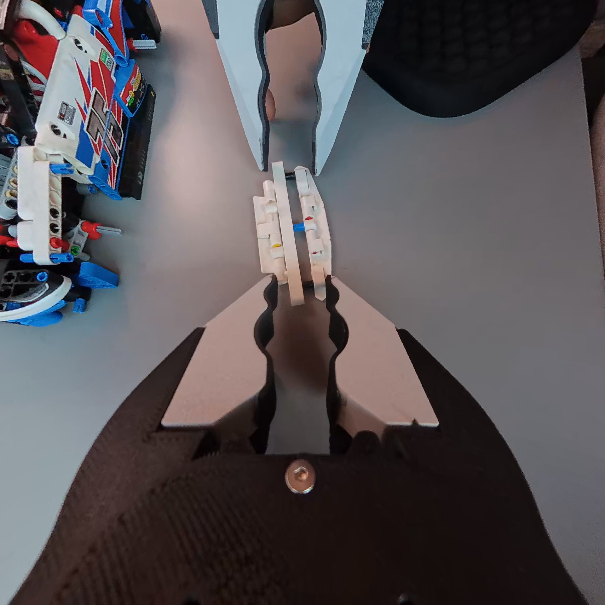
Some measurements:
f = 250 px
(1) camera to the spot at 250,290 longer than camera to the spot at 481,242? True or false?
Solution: false
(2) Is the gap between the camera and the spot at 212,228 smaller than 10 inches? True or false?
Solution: true
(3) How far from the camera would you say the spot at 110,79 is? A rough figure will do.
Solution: Around 7 inches.
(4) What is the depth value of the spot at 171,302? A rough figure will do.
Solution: It's roughly 6 inches from the lens.
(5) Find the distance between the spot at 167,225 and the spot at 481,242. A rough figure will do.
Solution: I'd say 8 inches.
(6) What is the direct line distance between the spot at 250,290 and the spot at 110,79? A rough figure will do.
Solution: Roughly 7 inches in a straight line.
